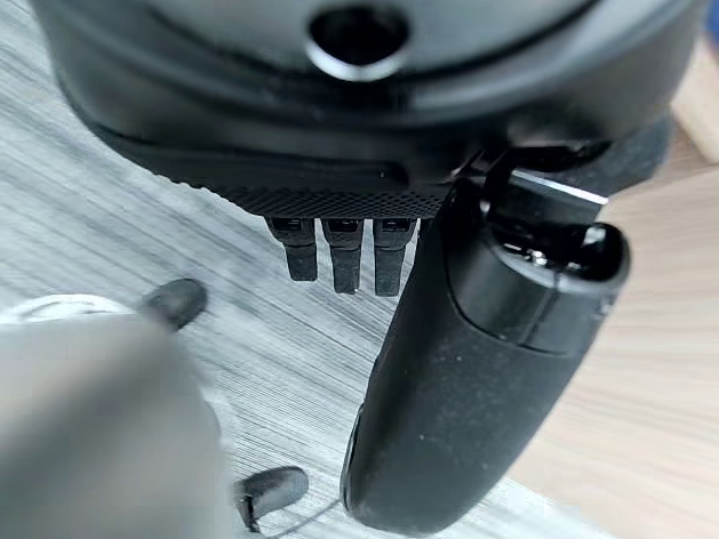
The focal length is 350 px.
[INFO] depth margin point (297, 402) over point (511, 208): 546 mm.
[INFO] line length point (297, 402) to point (330, 434): 87 mm.
[INFO] distance from camera to point (88, 231): 519 mm.
[INFO] point (330, 434) camera distance: 617 mm.
